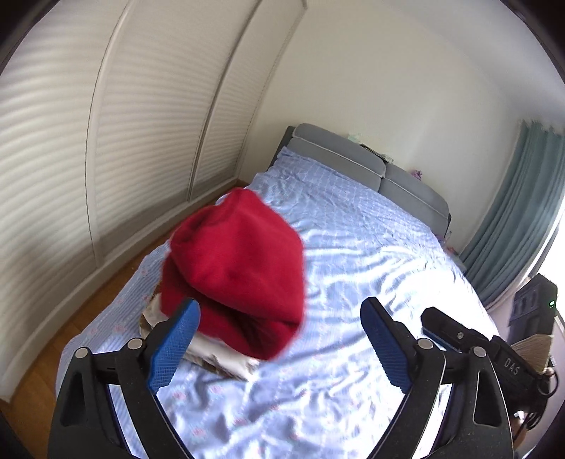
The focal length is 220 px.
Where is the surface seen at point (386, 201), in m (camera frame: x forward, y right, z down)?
(1.644, 0.894, -0.322)

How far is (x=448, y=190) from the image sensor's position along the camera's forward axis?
6.093 ft

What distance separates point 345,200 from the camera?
1.362 meters

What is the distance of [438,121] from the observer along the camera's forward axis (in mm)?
1581

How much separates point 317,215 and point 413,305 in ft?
1.905

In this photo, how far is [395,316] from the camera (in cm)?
56.0

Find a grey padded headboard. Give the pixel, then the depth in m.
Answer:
(339,148), 1.772 m

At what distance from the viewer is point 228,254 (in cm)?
22.2

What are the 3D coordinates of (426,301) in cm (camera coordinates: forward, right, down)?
(70.8, 59.7, 24.9)

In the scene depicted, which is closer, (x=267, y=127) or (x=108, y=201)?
(x=108, y=201)

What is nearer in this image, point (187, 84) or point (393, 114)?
point (187, 84)

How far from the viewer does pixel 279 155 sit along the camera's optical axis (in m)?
1.762

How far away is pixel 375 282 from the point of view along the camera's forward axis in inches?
27.01

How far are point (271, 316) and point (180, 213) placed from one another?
1.463m

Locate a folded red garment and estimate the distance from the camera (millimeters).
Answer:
(237, 268), 219 millimeters

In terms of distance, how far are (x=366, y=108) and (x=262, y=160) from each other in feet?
4.060

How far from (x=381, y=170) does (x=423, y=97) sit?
1035 mm

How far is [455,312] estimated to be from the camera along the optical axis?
2.406 feet

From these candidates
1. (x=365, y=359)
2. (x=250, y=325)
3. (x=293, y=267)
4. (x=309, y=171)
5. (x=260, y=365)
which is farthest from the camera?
(x=309, y=171)

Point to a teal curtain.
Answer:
[512, 212]
